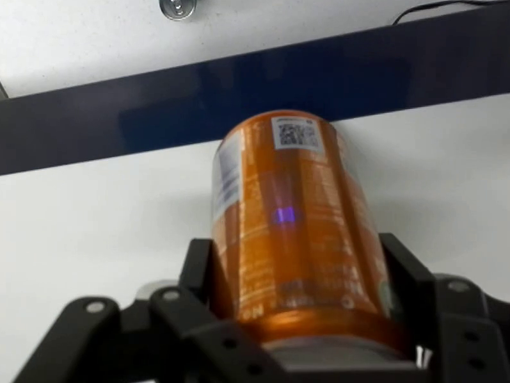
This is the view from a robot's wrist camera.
In reality, the can is 52 mm wide.
The depth of the can is 146 mm.
